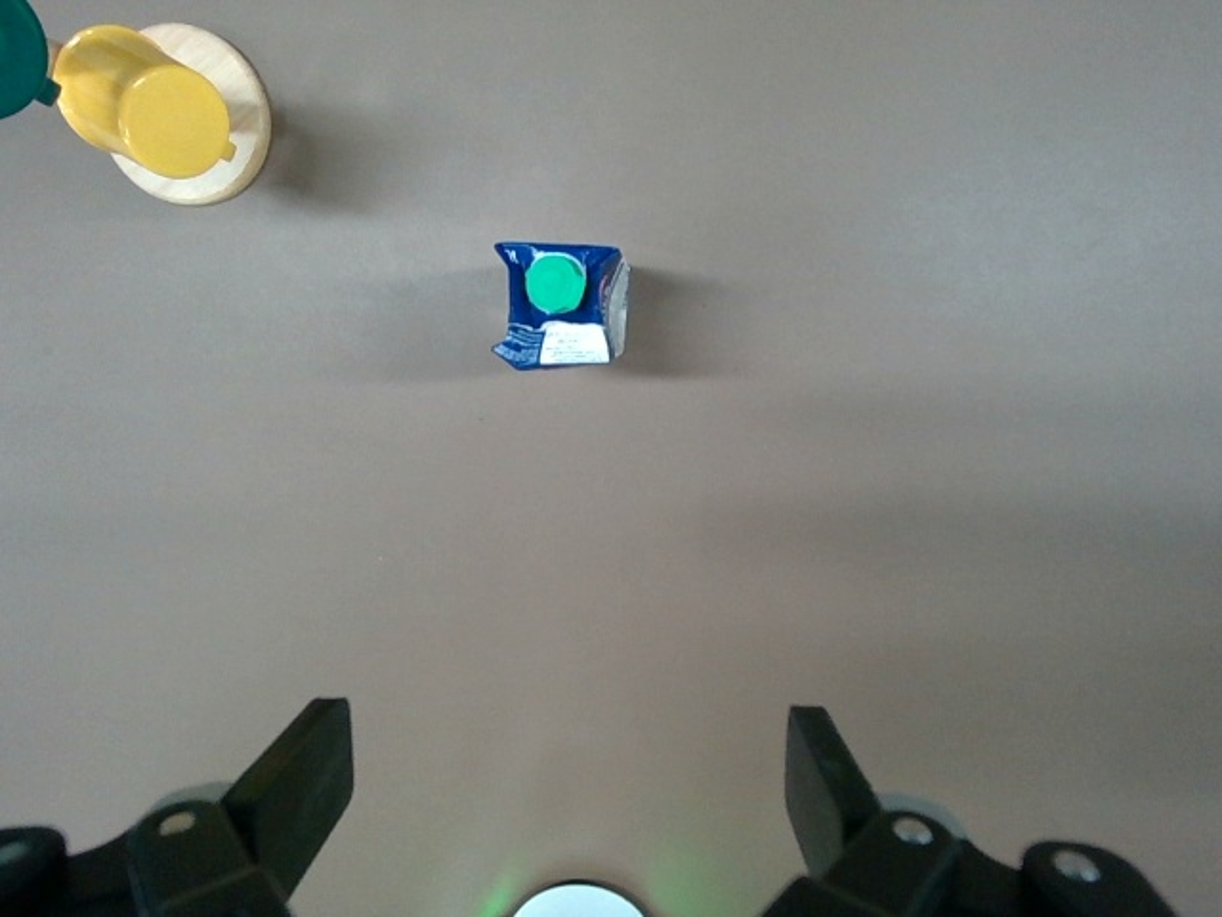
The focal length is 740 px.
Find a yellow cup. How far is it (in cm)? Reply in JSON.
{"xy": [134, 104], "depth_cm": 42.9}
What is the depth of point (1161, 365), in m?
0.601
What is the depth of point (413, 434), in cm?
63.0
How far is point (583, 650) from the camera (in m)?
0.666
